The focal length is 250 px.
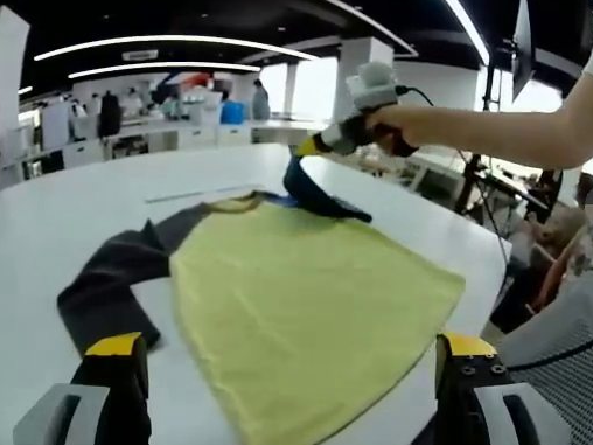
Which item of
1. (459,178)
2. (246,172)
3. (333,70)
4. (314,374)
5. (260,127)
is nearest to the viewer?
(314,374)

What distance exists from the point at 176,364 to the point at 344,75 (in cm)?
463.8

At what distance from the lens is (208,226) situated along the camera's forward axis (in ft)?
1.27

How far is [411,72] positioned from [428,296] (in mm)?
5053

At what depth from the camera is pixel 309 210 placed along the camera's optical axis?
18.62 inches

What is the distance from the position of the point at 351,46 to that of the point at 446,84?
1830 millimetres

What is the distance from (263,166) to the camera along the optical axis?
0.80 meters

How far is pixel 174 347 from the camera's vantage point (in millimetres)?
184

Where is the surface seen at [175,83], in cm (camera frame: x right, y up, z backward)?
(-287.2, 339.8, -478.6)

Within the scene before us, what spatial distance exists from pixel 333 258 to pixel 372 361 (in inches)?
6.72

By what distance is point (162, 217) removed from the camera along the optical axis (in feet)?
1.33

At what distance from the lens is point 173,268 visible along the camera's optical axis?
28.1 centimetres

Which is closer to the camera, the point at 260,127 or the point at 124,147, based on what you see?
the point at 260,127

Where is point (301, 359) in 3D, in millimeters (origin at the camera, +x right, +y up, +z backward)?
(5, -119, -194)

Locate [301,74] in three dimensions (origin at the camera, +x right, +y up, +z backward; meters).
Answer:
(0.145, 3.513, -5.122)

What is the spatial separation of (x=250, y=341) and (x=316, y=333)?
0.212 feet

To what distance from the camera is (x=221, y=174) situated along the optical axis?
674 mm

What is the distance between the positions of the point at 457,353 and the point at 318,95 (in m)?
5.63

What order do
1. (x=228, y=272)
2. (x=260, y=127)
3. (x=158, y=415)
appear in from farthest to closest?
(x=260, y=127)
(x=228, y=272)
(x=158, y=415)

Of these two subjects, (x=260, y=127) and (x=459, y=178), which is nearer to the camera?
(x=459, y=178)

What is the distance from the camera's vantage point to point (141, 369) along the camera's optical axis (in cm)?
7.3

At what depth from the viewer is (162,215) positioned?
0.42 m

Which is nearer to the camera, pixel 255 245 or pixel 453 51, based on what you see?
pixel 255 245
